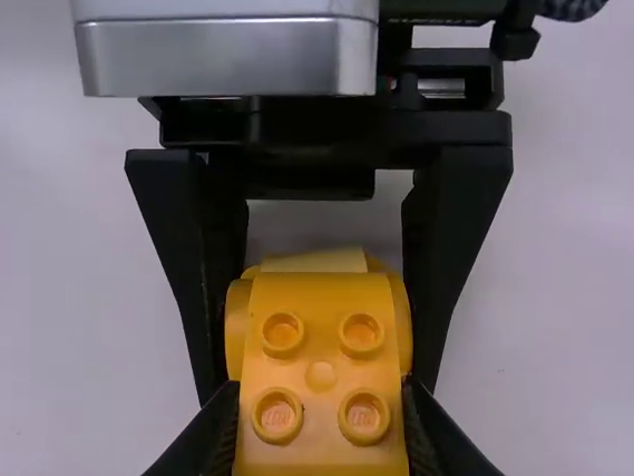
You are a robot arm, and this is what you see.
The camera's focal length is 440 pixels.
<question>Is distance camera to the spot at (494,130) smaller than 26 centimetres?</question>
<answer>yes</answer>
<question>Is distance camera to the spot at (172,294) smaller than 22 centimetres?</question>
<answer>yes</answer>
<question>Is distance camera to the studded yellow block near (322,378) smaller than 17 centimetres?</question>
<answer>yes</answer>
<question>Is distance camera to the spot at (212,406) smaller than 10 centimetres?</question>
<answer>yes</answer>
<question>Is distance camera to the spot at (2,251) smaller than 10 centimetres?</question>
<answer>no</answer>
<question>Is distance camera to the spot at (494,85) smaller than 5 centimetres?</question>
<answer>no</answer>
